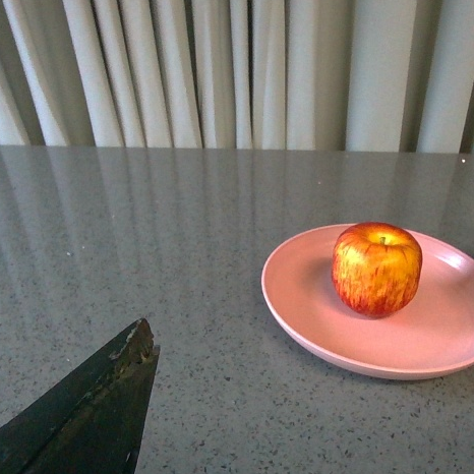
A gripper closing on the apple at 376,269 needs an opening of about 65 mm.
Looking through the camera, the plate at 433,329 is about 317 mm away.
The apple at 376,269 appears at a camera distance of 292 mm.
